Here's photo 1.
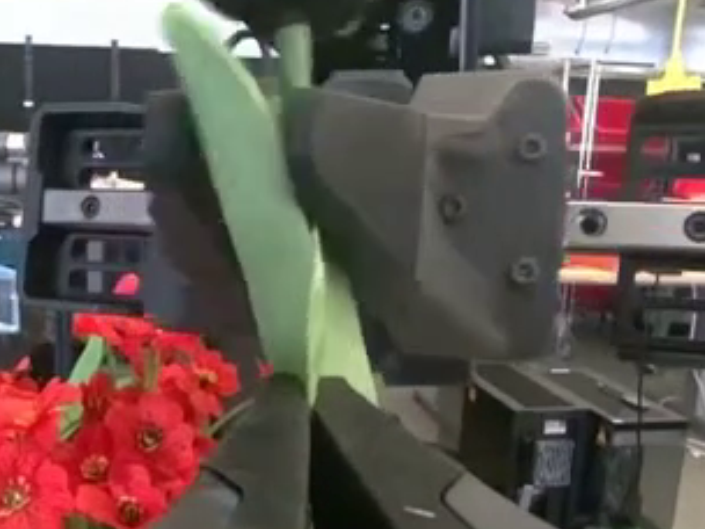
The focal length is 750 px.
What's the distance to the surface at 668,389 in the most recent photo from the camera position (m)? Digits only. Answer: 3.877
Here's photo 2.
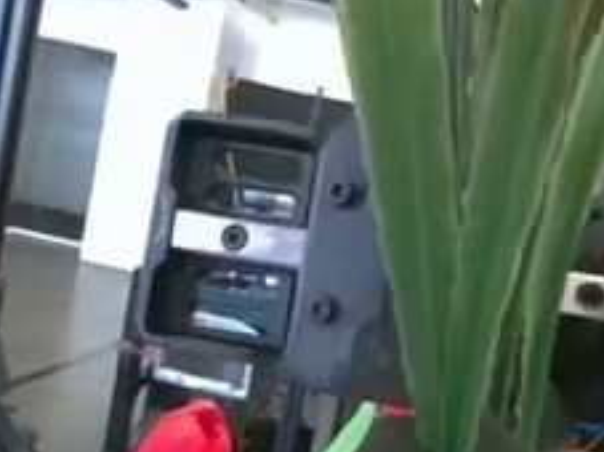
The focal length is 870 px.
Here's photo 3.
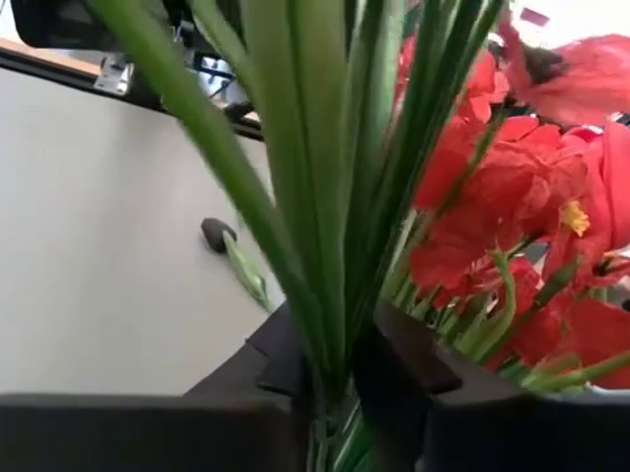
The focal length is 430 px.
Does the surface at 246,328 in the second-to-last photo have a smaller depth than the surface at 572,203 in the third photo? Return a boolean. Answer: false
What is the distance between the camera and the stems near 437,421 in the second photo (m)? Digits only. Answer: 0.090
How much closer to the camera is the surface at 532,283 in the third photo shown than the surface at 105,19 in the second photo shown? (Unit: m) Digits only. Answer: 5.196
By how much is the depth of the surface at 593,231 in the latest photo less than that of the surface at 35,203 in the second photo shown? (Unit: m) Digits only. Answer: 5.218
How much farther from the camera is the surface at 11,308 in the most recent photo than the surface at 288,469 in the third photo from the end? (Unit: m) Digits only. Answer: 0.257
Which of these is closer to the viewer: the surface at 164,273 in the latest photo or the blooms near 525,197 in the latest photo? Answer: blooms near 525,197 in the latest photo
